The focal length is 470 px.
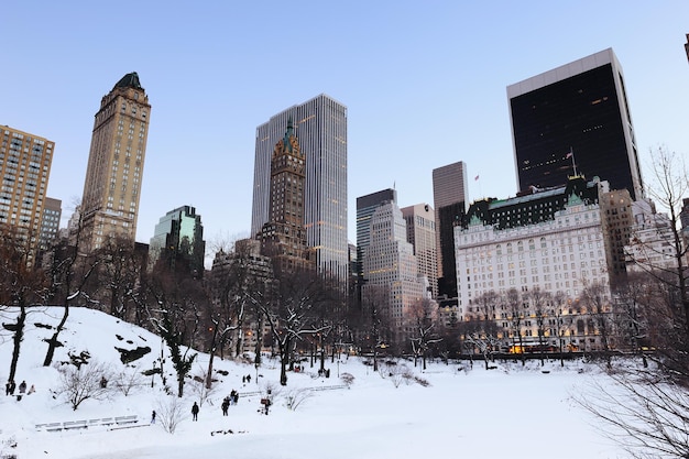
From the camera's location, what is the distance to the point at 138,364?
37.9 m

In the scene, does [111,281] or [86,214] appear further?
[111,281]

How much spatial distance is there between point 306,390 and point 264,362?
2284 centimetres

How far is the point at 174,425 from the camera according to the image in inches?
993

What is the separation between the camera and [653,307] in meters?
9.69

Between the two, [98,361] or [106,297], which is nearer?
[98,361]

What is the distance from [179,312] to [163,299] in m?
7.41

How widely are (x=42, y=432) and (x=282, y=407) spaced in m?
15.5

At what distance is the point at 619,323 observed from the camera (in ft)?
236

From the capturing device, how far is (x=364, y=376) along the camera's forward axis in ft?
197

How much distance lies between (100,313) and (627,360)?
232 feet

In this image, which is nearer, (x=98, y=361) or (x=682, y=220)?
(x=682, y=220)

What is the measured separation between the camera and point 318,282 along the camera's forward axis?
72250mm

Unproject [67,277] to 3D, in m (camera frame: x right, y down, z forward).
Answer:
(-21.11, 3.69, 35.69)

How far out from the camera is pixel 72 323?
38875 millimetres

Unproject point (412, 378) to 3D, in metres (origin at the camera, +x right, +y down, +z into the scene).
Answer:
(8.43, 18.50, 58.28)

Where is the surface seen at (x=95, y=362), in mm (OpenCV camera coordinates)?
(-17626, 9416, 33094)

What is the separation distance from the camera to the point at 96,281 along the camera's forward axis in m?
62.5

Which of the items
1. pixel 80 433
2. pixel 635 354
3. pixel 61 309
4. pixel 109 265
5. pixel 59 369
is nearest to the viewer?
pixel 635 354

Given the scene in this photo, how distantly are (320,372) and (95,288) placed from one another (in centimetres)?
3246

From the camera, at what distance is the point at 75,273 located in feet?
206

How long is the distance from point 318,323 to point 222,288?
21471 millimetres

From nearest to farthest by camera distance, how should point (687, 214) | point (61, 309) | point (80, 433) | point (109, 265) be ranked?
1. point (687, 214)
2. point (80, 433)
3. point (61, 309)
4. point (109, 265)
